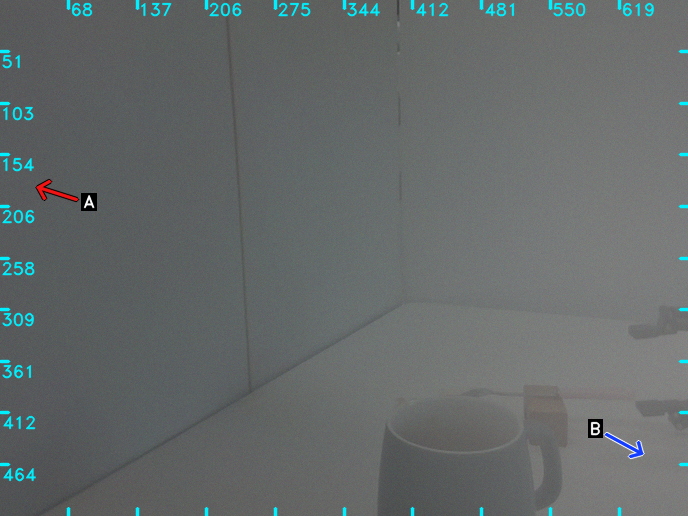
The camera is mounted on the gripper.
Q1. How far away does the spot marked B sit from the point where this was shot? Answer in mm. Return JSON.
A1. {"value_mm": 526}

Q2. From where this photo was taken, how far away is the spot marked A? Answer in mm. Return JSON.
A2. {"value_mm": 455}

